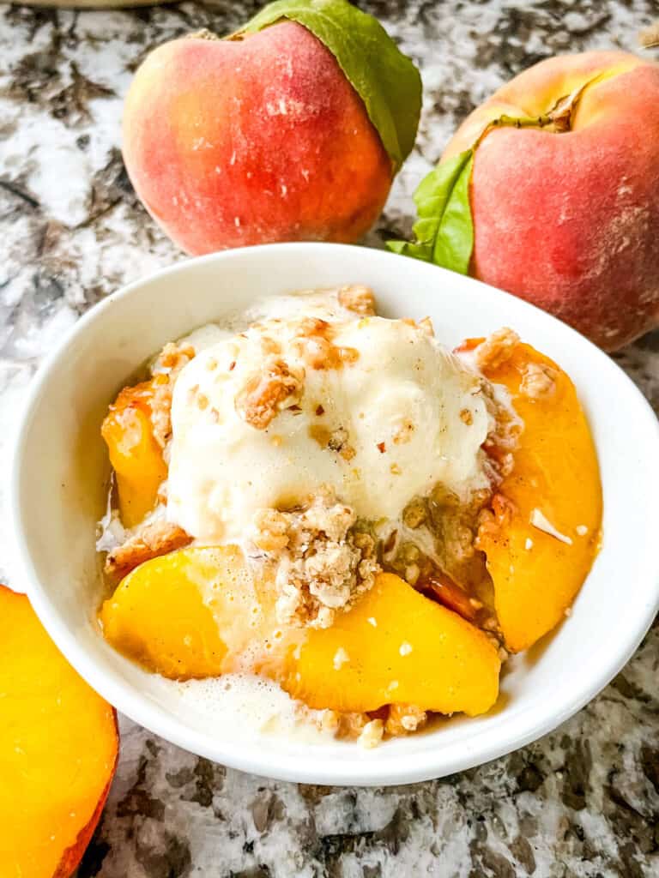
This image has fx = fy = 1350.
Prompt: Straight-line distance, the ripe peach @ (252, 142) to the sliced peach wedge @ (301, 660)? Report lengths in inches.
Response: roughly 5.0 inches

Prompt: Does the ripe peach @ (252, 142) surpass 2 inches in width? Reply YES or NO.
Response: YES

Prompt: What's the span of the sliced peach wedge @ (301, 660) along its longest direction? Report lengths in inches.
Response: Somewhere around 2.9 inches.

